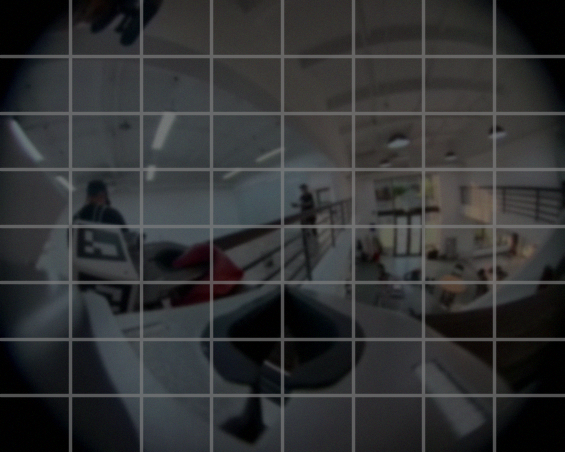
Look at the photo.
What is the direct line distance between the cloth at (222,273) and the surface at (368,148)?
7.45m

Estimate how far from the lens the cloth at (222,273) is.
0.20m

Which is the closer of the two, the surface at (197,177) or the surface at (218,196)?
The surface at (197,177)

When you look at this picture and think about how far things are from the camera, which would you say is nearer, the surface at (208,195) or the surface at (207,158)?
The surface at (207,158)

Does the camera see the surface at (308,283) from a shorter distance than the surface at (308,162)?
Yes

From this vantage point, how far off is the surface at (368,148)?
5.32m

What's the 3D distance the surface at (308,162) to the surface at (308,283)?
4.40m

